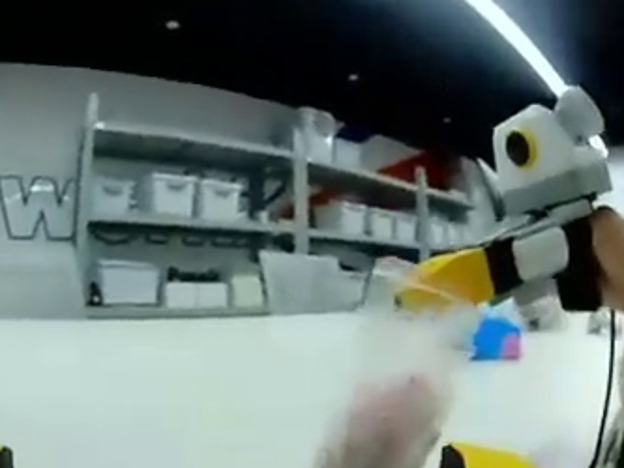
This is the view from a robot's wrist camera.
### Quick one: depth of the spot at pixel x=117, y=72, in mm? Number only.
2826

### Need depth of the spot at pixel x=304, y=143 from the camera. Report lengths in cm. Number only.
318.2

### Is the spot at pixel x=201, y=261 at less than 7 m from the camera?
yep

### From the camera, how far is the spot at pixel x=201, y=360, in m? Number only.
0.596

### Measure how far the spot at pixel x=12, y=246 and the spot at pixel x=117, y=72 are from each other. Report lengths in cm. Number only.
166.6

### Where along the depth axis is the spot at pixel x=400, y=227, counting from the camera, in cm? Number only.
350.4

